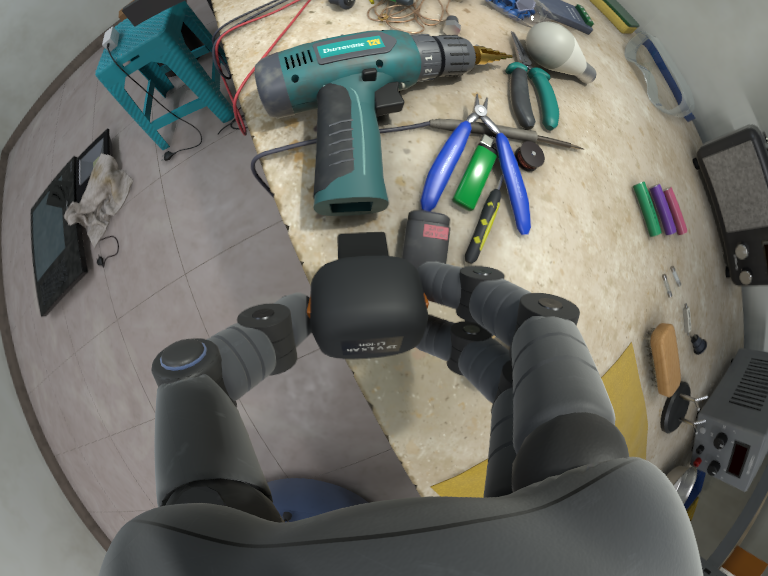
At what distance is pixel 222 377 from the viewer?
0.289 feet

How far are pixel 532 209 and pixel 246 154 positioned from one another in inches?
36.14

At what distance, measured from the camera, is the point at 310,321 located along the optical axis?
129mm

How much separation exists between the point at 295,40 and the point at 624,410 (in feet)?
1.795

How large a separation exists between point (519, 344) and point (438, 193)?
0.528ft

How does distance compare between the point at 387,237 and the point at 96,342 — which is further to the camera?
the point at 96,342

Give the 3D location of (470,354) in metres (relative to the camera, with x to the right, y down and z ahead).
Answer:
(0.039, 0.030, 0.126)

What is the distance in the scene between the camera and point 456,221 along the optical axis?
0.225m

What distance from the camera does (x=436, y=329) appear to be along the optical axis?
0.479 feet

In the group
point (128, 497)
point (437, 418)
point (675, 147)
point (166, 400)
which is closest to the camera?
point (166, 400)

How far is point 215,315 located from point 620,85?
3.638 feet

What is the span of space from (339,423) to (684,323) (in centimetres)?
89.4

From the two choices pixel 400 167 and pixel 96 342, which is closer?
pixel 400 167

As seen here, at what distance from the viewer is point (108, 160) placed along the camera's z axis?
708 mm

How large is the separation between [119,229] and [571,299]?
4.385ft

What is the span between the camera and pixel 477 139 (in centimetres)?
22.8

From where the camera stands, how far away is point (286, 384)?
2.722ft

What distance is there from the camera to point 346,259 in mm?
131

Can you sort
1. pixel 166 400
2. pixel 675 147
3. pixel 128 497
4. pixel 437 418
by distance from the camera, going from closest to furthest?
pixel 166 400 < pixel 437 418 < pixel 675 147 < pixel 128 497

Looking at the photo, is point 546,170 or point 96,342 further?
point 96,342

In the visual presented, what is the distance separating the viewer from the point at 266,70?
0.534ft

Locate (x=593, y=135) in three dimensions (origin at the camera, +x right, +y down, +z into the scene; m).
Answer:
(0.238, -0.173, 0.240)

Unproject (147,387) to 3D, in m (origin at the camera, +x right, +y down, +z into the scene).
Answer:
(-0.875, 0.368, 0.787)
